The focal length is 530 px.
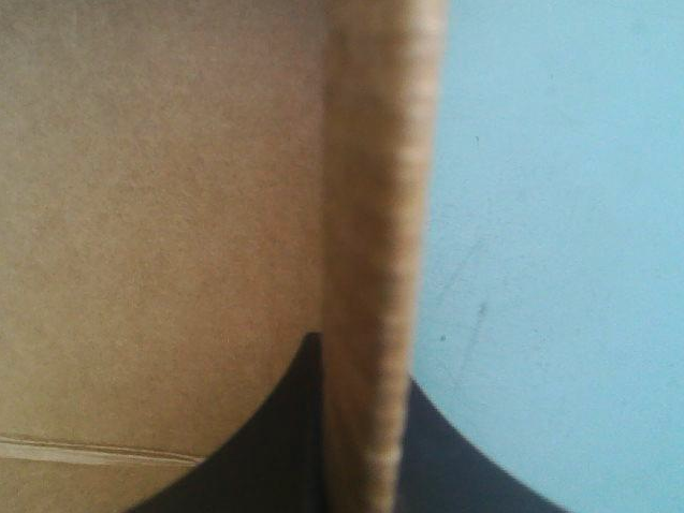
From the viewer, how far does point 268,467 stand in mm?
70

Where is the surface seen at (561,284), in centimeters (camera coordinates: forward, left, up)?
(40.7, -16.6, -2.1)

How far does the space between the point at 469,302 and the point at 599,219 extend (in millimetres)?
122

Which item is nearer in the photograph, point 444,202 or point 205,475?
point 205,475

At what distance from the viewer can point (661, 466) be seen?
1.208ft

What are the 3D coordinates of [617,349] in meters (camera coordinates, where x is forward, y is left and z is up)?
(0.392, -0.200, -0.067)

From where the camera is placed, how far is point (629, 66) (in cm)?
45.4

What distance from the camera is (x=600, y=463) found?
1.221 feet

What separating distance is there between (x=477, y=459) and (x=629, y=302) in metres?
0.381

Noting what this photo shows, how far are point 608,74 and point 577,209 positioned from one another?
5.13 inches

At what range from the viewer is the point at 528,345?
15.65 inches

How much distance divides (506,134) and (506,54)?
80mm

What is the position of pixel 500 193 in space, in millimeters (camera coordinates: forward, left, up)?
(431, -129, 51)

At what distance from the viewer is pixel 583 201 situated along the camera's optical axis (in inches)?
16.67

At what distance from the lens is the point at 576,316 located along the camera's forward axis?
400mm

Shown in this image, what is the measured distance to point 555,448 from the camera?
377 mm

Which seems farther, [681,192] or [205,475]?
[681,192]

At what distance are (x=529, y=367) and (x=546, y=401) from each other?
25mm

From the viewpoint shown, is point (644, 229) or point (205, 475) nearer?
point (205, 475)

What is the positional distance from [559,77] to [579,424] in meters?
0.283

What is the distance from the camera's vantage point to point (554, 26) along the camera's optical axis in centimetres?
47.1
